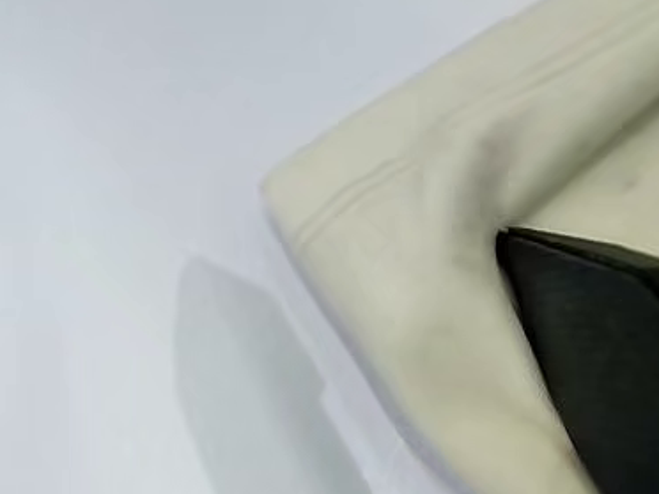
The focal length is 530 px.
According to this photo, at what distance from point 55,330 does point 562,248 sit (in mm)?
157

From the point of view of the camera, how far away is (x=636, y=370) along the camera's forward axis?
7.1cm

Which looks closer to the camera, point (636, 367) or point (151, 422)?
point (636, 367)

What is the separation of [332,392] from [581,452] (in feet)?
0.19

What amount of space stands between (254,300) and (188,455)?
0.04 m

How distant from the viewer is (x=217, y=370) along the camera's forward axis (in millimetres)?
144

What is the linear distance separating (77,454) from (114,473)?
1.6cm

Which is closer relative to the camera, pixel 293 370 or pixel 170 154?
pixel 293 370

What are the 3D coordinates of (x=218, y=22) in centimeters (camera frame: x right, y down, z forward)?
(-4.2, -8.6, 20.0)

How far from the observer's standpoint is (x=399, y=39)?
0.16 meters

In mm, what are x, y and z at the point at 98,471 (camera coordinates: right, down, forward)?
(-65, 64, 148)

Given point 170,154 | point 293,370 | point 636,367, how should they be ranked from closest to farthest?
point 636,367, point 293,370, point 170,154

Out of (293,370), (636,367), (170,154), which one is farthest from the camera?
(170,154)

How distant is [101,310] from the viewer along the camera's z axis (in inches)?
6.64

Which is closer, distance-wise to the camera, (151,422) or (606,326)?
(606,326)

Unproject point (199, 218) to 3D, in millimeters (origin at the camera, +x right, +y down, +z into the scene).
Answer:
(-42, -9, 167)

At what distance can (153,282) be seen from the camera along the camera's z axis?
165 millimetres

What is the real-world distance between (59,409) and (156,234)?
0.204 ft

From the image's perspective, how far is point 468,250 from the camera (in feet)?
0.34

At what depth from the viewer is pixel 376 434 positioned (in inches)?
4.71

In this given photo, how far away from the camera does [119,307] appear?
167mm

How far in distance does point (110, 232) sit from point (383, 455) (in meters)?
0.12

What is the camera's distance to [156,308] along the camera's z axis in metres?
0.16
